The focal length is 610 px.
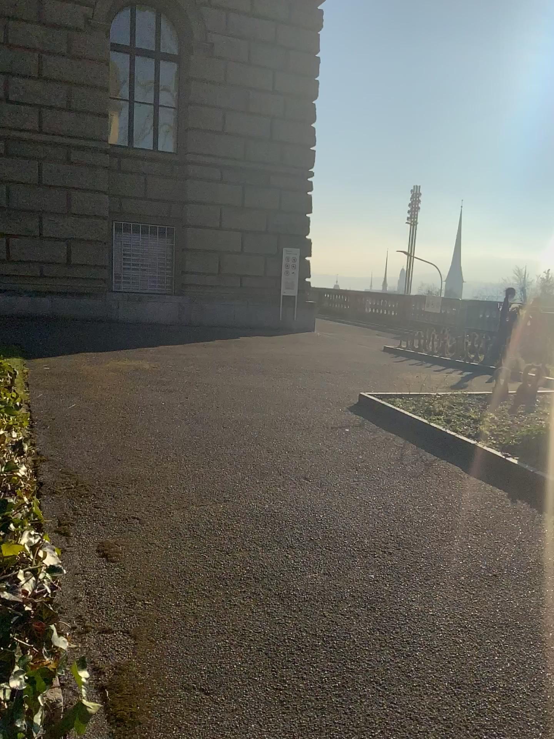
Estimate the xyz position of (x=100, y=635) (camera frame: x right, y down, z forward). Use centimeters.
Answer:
(-65, 102, 229)

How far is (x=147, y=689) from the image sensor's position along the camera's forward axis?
6.66 ft

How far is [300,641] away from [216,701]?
1.40 ft

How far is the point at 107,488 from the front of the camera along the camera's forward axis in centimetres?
361

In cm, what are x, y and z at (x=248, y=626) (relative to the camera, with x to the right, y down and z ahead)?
(-11, 103, 238)

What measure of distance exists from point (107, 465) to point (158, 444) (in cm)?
57

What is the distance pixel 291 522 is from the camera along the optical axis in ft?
11.0

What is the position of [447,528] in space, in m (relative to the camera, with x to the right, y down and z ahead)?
(0.96, 0.93, 3.43)

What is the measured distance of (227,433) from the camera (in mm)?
4938

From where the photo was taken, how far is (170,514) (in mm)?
3326

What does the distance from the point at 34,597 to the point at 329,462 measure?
11.9 feet

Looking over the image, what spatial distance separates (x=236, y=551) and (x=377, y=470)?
162 centimetres

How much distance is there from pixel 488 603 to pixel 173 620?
136cm

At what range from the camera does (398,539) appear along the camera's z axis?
323cm

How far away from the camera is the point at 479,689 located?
2123 millimetres

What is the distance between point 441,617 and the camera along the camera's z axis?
254 cm

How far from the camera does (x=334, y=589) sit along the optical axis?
106 inches
